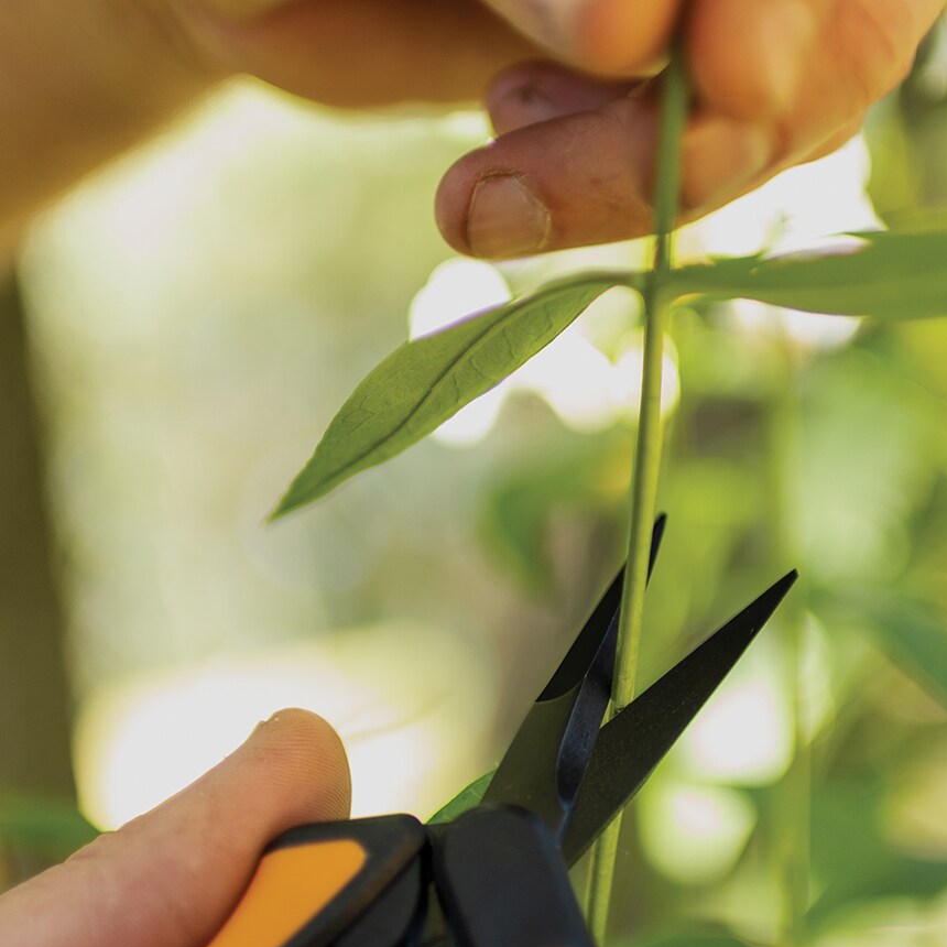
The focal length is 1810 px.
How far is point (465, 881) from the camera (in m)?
0.24
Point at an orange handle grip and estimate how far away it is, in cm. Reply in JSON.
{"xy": [279, 904], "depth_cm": 24.7}
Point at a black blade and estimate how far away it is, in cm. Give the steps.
Position in the image: (557, 716)
Edges: (520, 806), (663, 515)
Apparent size = √((663 − 520)² + (806 − 515)²) = 324 px
Real size ≈ 4.9 cm
Depth = focal length × real size ÷ apparent size = 1810 × 4.9 ÷ 324 = 27.4 cm
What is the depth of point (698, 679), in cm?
26.1
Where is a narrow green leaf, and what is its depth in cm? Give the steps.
Position in the image: (437, 381)
Edges: (272, 513), (632, 275)
Apparent size = √((632 − 272)² + (513 − 275)²) = 432 px
Real size ≈ 6.1 cm
Depth = focal length × real size ÷ apparent size = 1810 × 6.1 ÷ 432 = 25.6 cm
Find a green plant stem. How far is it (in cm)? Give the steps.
Position in the image: (645, 449)
Edges: (599, 938), (678, 46)
Apparent size = √((678 − 599)² + (938 − 46)²) = 895 px
Real size ≈ 12.4 cm
Depth = focal length × real size ÷ apparent size = 1810 × 12.4 ÷ 895 = 25.1 cm
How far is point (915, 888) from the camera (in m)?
0.37
